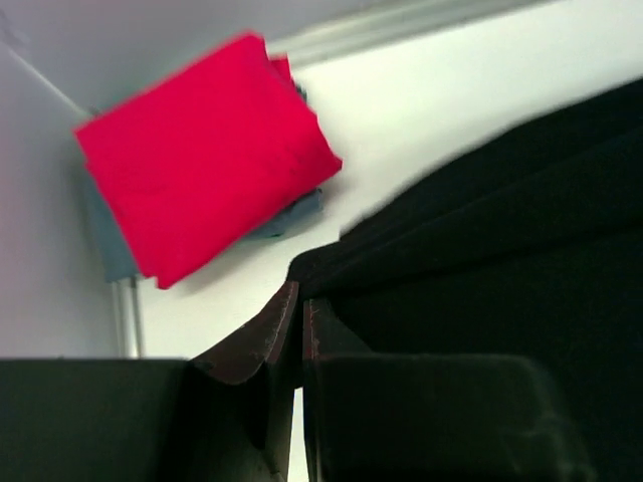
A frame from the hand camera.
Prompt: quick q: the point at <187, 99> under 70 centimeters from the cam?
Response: yes

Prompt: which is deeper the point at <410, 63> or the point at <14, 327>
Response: point at <410, 63>

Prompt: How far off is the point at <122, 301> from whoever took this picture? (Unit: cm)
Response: 47.9

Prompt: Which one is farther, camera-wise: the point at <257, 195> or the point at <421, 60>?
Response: point at <421, 60>

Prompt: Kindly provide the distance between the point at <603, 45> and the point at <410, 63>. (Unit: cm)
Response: 22.5

